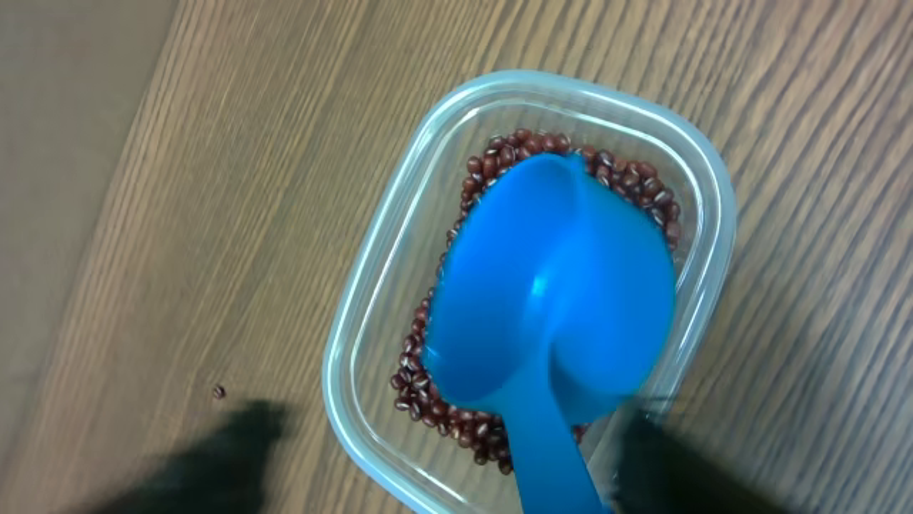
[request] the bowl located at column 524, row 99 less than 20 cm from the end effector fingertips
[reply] yep
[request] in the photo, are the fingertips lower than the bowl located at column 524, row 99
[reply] yep
